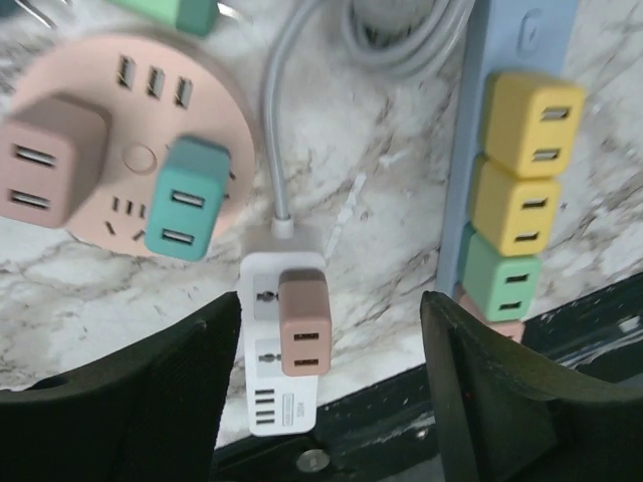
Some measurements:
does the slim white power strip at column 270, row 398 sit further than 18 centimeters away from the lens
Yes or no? Yes.
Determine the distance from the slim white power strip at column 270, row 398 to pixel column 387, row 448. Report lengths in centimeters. 15.5
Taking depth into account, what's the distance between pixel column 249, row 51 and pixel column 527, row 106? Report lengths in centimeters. 13.5
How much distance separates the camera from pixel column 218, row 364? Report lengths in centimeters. 12.3
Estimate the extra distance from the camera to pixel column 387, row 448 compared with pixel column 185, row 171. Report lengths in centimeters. 22.0
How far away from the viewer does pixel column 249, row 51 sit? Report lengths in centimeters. 22.0
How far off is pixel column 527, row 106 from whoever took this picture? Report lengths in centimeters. 17.7
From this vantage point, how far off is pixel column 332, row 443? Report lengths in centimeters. 38.2
